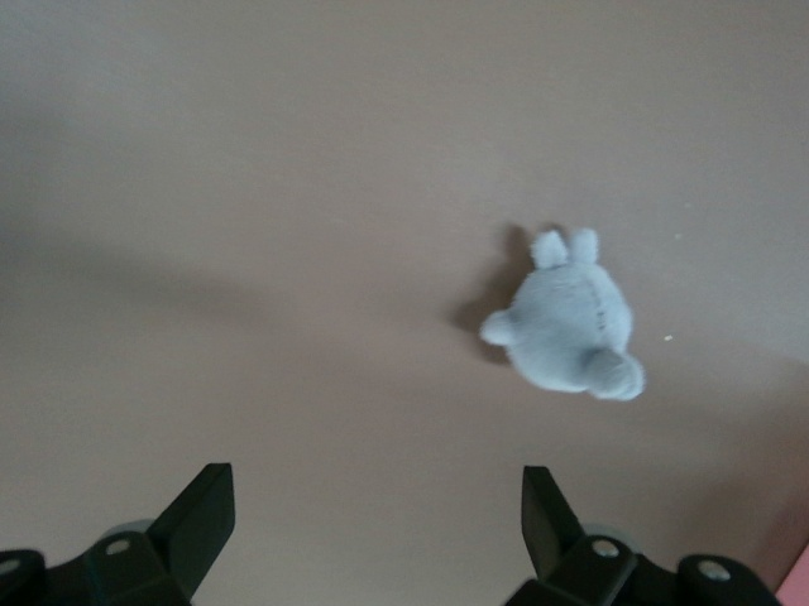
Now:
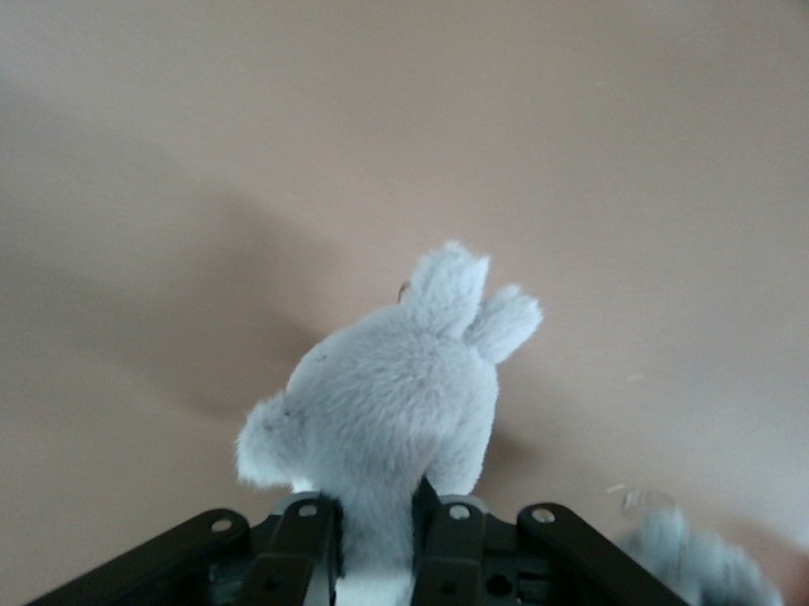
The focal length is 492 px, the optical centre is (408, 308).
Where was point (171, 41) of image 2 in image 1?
out of view
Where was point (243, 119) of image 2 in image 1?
[312, 51]
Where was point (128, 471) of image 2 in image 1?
[265, 344]
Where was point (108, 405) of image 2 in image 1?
[244, 295]
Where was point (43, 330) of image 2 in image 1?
[192, 241]
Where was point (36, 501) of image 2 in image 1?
[206, 369]
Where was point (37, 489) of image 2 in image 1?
[206, 360]
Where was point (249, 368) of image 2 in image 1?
[343, 256]
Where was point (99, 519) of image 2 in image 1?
[250, 381]
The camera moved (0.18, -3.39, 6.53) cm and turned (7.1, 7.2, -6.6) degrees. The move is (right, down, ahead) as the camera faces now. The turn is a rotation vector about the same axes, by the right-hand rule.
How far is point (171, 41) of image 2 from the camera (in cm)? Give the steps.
In image 1: out of view, so can't triangulate
Depth by eye ≈ 23.0 cm
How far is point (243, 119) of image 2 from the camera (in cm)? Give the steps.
In image 1: (312, 51)
Lens distortion: small
Without the rotation = (312, 51) rotated by (-7.1, -7.2, 6.6) degrees = (280, 106)
Parallax in x = 280 - 243 = 37 px
Pixels from centre = 280 - 408 = -128 px
Depth = (focal length × move right - pixels from centre × move ahead) / parallax = (492 × 0.18 - (-128) × 6.53) / 37 = (88.56 - (-835.84)) / 37 = 924.4 / 37 = 25.0 cm
